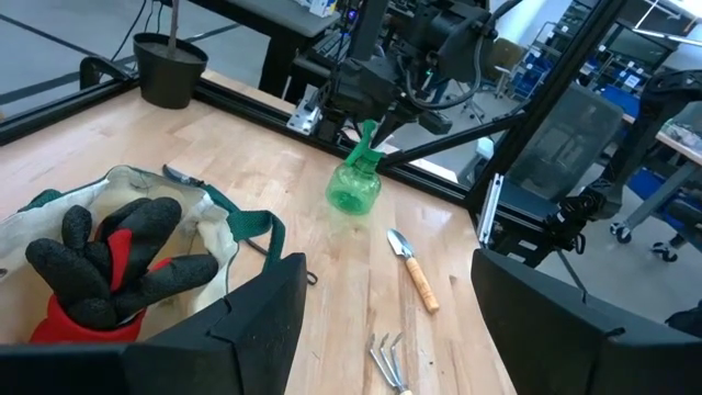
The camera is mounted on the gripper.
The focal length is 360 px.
Compute the x-y correction (gripper frame, no approach) needed to point the gripper at the red-black glove at x=110, y=263. No need to be exact. Spell it out.
left seventeen centimetres and down six centimetres
fingertips to the red-black glove at x=110, y=263, forward component along the approach axis only? No need to be exact. Spell it out.
ten centimetres
